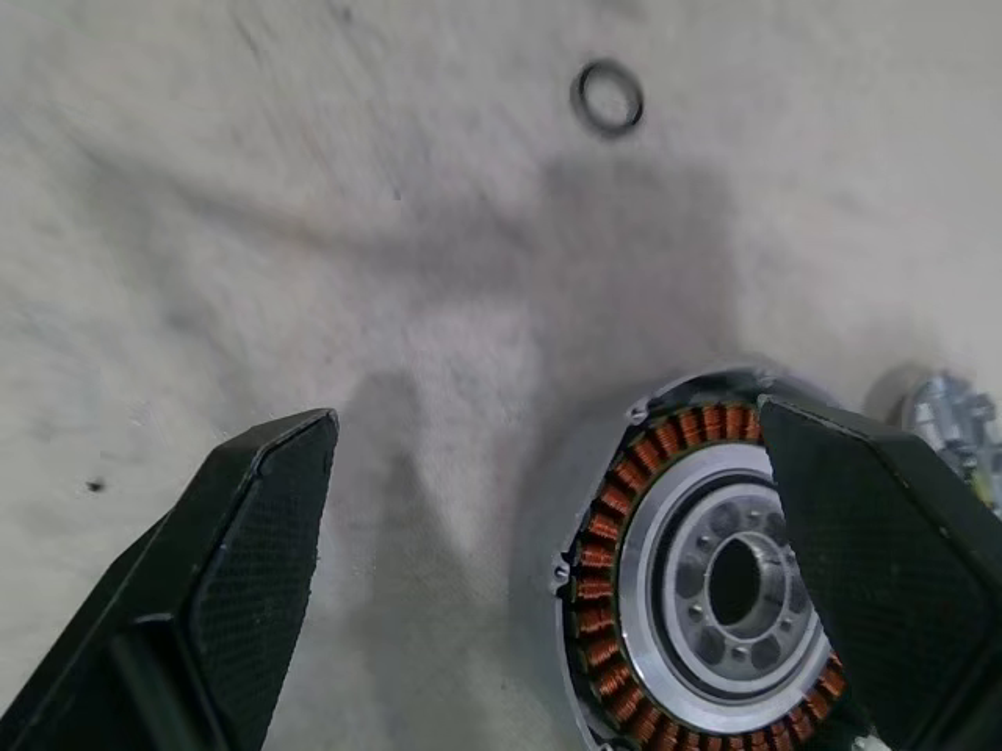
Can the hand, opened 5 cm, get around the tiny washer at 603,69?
Yes.
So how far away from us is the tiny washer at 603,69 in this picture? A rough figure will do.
About 17 cm from the camera.
